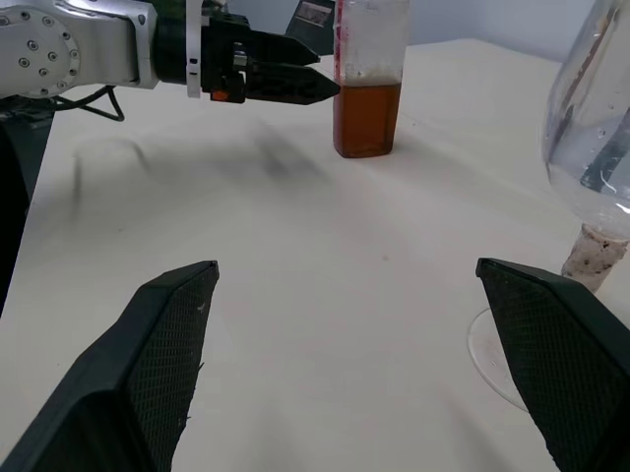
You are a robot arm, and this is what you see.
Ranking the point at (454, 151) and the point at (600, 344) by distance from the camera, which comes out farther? the point at (454, 151)
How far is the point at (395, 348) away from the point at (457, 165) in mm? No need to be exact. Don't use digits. two hundred thirty-two millimetres
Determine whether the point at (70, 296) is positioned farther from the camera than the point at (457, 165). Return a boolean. false
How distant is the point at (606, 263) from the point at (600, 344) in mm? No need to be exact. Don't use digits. one hundred fourteen millimetres
